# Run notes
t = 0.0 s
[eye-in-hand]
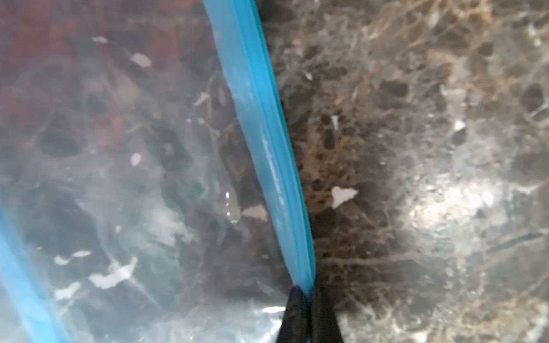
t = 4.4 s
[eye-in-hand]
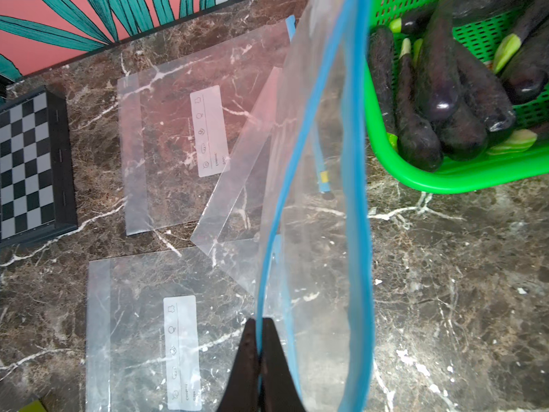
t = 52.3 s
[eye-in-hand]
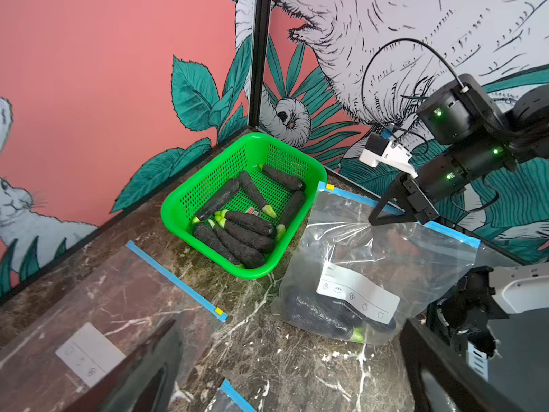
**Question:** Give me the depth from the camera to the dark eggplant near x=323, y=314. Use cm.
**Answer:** Approximately 45.0 cm.

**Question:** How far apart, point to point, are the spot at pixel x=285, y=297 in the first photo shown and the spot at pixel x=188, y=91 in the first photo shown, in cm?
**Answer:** Roughly 7.1 cm.

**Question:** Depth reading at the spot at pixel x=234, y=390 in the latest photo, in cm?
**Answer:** Somewhere near 40.5 cm.

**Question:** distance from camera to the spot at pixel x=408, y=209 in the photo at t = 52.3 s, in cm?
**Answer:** Estimated at 31.8 cm.

